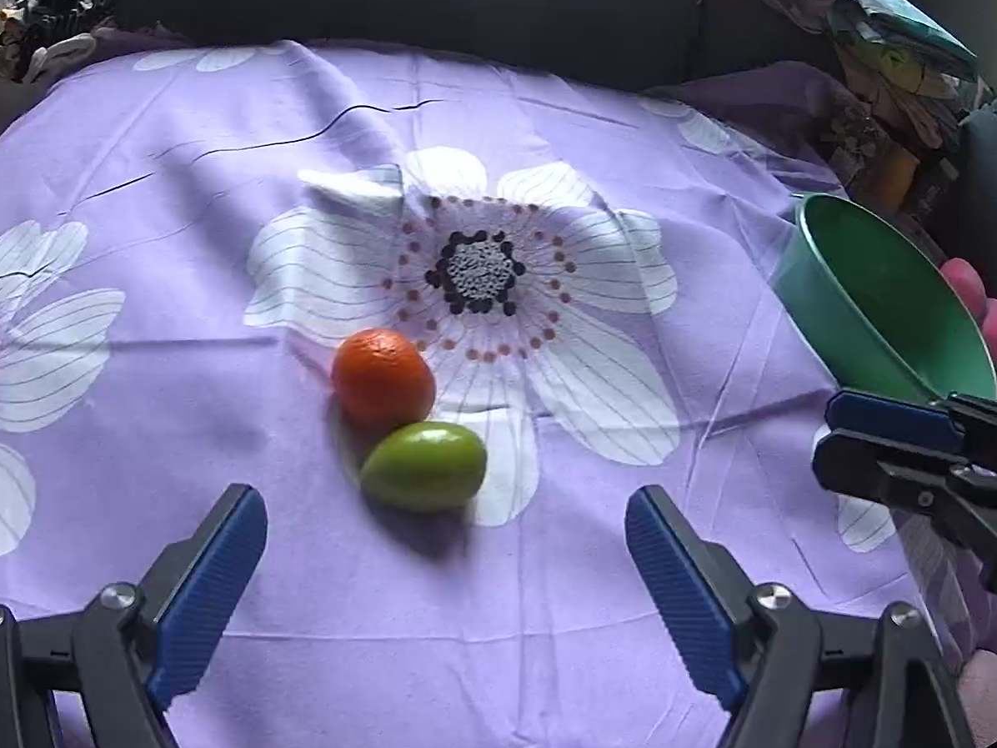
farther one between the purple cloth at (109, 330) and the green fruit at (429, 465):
The purple cloth
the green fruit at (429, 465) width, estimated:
43 mm
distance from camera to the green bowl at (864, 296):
324 mm
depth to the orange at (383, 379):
181 mm
